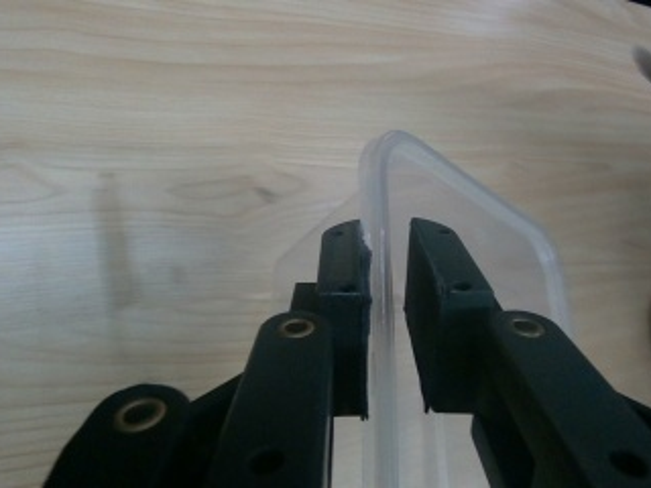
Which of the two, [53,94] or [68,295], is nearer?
[68,295]

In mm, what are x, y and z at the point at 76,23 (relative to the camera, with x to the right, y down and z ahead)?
(-108, -96, 195)

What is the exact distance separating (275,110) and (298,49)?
0.150 ft

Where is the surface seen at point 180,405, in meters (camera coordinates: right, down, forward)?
(-0.020, 0.022, 0.061)

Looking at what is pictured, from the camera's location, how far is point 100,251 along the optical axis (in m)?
0.166

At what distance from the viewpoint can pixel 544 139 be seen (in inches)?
11.75

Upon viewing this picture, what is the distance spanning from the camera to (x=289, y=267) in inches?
7.52

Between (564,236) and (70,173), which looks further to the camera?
(564,236)

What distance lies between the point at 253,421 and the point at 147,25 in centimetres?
21.1

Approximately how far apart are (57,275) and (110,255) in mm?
18

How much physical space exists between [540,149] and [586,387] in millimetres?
273

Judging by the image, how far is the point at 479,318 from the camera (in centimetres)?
7.7

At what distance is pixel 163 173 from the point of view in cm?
18.6

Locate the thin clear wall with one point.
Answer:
[483,218]

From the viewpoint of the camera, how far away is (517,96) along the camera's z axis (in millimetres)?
304

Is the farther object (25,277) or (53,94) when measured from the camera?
(53,94)

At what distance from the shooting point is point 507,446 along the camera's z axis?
0.218ft

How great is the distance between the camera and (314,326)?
0.075m
